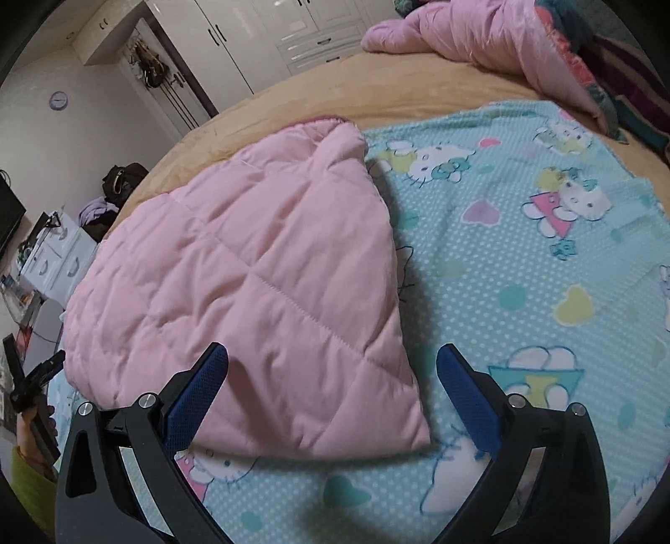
Estimate depth: the spot at <541, 181>. -> Relative to the camera, the spot at <541, 181> sits at a depth of 0.180 m.
Estimate depth: the spot at <308, 60>. -> Relative to the camera, the spot at <308, 60> sits at a depth of 1.666 m.
Estimate depth: the spot at <123, 248>. -> Relative to the camera, the spot at <123, 248> sits at a depth of 0.196 m.
